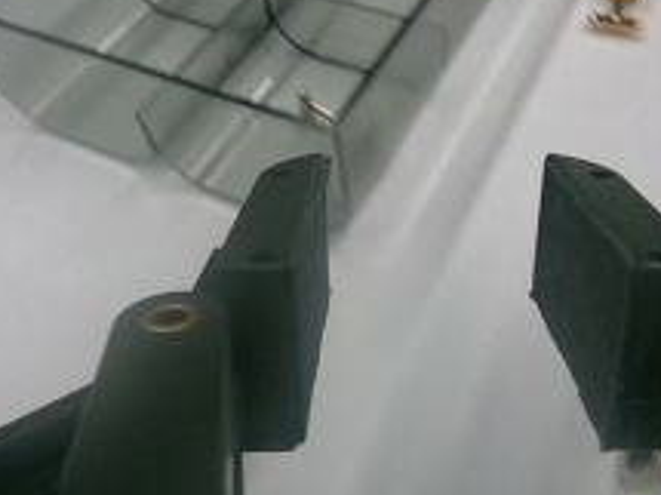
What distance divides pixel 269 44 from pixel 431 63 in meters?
0.058

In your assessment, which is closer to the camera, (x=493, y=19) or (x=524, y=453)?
(x=524, y=453)

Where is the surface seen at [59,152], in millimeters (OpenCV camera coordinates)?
(-82, -29, 211)

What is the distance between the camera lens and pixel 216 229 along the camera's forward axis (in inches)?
7.33

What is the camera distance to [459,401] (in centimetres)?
14.9

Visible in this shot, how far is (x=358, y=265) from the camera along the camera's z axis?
17.3 centimetres

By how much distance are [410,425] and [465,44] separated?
128 millimetres

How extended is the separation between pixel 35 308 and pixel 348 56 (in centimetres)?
11.8

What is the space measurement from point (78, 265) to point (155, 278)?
0.023 m

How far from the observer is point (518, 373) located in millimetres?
151

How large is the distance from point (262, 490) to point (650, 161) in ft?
0.436

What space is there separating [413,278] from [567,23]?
0.366ft

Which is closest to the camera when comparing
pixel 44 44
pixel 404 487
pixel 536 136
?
pixel 404 487

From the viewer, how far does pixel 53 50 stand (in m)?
0.170

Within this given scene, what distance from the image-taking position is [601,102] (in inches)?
7.63

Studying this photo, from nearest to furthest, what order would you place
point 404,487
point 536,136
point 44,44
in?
point 404,487 < point 44,44 < point 536,136

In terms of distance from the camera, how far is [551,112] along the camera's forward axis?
0.637ft

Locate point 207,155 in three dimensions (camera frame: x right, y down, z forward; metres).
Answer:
(-0.034, -0.026, 0.193)

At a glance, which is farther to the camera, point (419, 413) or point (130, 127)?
point (130, 127)

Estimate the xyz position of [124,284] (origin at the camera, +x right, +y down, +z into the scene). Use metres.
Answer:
(-0.053, 0.009, 0.180)

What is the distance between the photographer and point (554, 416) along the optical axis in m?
0.144

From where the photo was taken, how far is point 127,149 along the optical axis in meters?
0.197

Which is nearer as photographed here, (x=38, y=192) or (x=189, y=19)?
(x=38, y=192)
